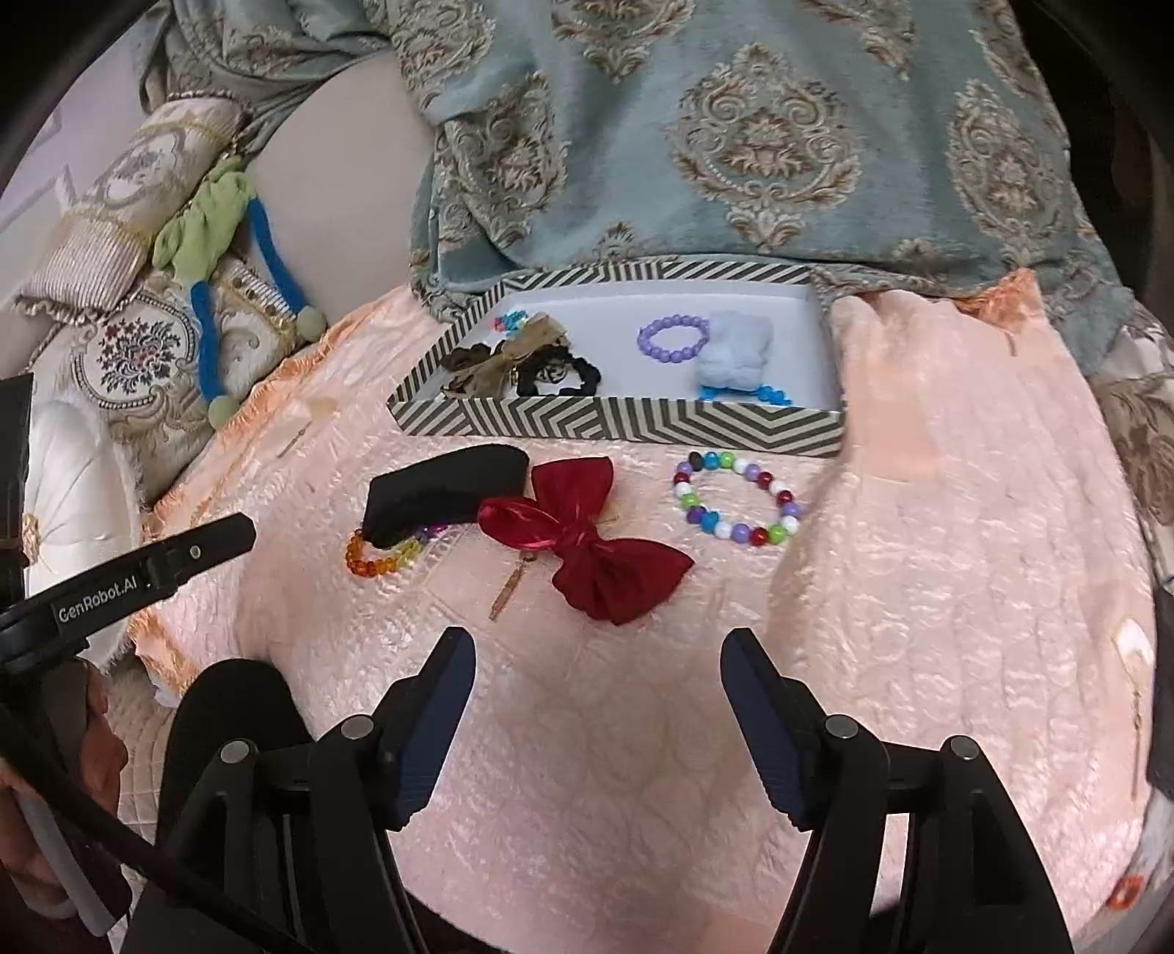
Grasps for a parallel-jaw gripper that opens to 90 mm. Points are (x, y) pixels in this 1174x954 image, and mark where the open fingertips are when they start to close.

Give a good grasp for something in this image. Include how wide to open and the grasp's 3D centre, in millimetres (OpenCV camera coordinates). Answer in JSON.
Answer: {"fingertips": [[486, 560], [655, 527]], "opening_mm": 90, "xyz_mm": [-12, 12, 230]}

